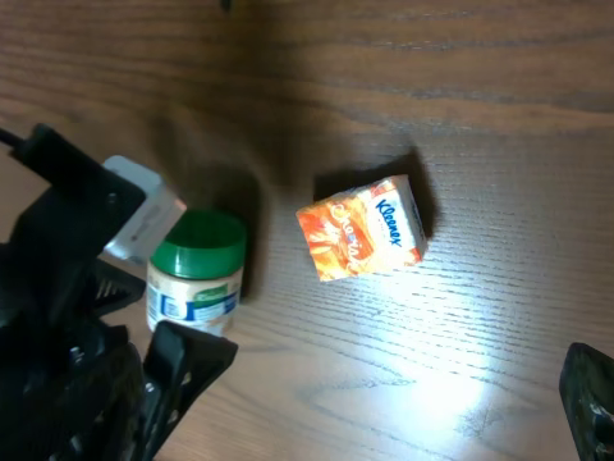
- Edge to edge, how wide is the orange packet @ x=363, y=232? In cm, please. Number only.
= 5.0
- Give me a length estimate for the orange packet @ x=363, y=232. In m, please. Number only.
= 0.075
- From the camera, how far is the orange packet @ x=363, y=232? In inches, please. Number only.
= 9.8
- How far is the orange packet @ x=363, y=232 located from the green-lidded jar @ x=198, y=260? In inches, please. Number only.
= 4.6
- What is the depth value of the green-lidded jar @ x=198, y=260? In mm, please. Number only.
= 280
